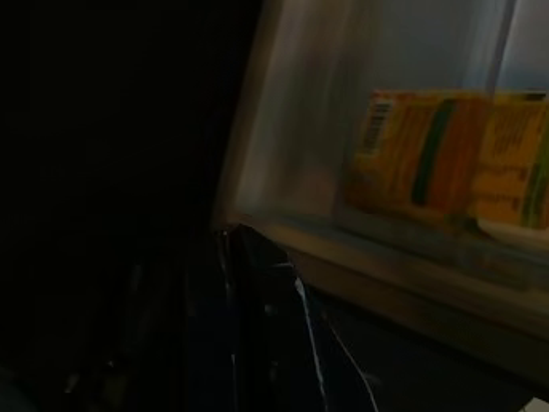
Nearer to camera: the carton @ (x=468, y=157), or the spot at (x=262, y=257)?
the spot at (x=262, y=257)
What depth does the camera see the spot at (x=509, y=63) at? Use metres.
around 0.304 m
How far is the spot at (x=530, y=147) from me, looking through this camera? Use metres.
around 0.287 m
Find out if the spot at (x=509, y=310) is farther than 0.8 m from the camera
no
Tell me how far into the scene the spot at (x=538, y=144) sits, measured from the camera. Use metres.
around 0.284 m
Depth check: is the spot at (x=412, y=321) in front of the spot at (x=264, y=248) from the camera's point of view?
no
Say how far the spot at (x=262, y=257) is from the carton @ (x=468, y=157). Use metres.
around 0.245 m
